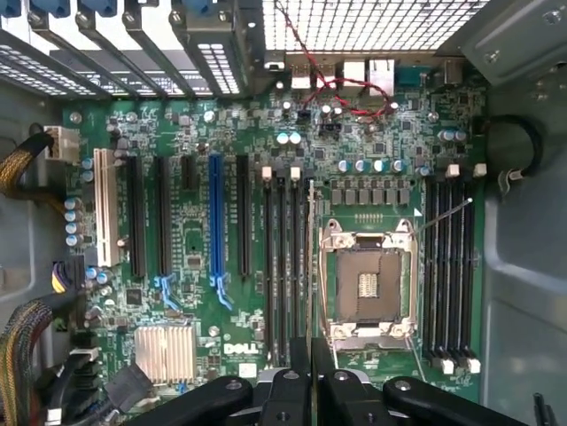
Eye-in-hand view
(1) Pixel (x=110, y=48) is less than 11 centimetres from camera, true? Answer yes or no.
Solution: no
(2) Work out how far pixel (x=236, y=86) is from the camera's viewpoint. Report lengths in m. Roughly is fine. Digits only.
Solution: 0.24
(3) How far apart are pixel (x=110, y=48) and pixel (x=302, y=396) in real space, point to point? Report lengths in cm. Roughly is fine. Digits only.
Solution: 18
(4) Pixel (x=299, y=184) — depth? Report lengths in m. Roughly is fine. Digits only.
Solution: 0.26
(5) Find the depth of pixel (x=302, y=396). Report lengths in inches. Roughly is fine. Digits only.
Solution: 3
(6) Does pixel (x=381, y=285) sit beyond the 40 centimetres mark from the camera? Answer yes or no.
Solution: no
